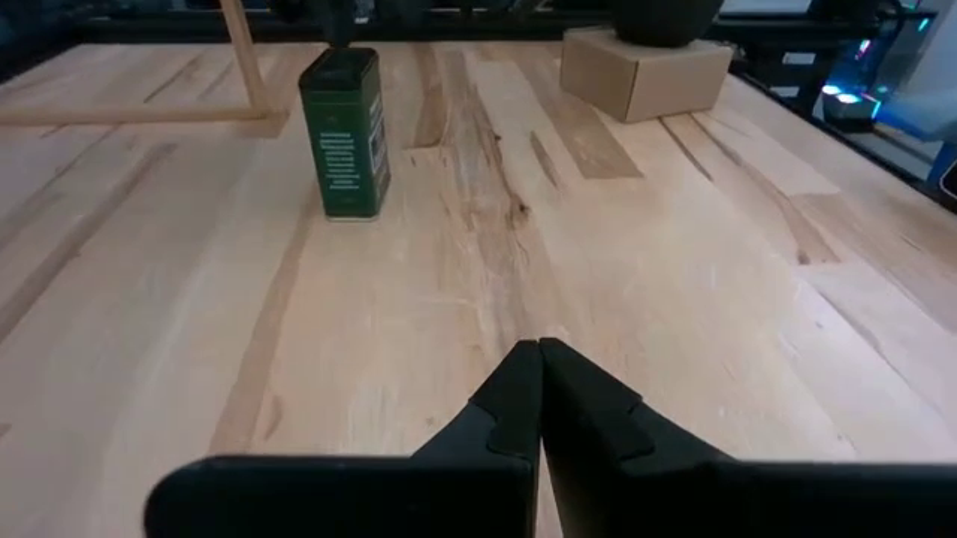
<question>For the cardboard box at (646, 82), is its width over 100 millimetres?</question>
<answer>Nope.</answer>
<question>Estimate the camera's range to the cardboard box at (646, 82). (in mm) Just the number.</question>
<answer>385</answer>
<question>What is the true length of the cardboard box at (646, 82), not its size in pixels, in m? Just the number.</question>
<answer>0.140</answer>
